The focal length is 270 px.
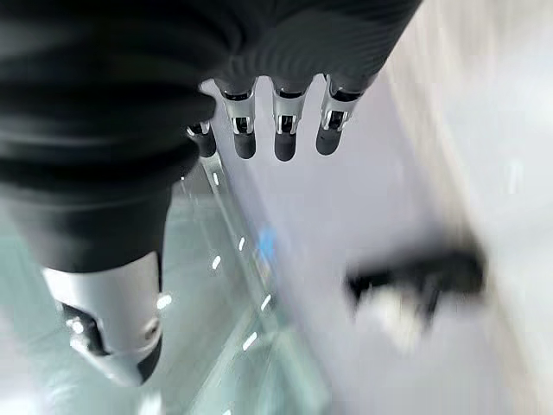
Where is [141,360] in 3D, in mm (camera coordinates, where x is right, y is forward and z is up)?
(-43, 94, -49)

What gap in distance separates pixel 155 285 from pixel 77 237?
0.030 metres

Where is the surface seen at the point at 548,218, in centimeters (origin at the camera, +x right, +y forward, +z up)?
(31.4, 29.8, 0.3)

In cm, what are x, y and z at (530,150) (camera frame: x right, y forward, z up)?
(26.7, 27.0, 7.0)

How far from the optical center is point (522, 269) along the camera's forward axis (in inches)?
14.11

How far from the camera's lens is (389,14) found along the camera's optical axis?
71mm

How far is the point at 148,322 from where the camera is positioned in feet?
0.288

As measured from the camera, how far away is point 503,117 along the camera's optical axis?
0.920ft

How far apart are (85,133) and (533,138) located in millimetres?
364

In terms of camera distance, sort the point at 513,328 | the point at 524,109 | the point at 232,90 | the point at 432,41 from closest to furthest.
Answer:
the point at 232,90 → the point at 524,109 → the point at 432,41 → the point at 513,328

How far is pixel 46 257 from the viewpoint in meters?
0.065

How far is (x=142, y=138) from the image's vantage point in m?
0.060

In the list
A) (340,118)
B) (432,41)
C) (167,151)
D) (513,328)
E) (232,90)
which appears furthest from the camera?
(513,328)

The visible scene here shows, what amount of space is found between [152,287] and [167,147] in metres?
0.043

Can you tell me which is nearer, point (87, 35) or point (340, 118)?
point (87, 35)

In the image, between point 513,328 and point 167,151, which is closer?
point 167,151

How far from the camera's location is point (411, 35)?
37.0 cm

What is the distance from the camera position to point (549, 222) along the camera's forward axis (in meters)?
0.299

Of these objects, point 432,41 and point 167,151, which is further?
point 432,41

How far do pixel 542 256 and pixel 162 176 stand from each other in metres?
0.449

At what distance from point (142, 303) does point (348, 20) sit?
97 mm

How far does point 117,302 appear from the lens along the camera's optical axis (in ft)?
0.252

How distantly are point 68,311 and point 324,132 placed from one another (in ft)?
0.499
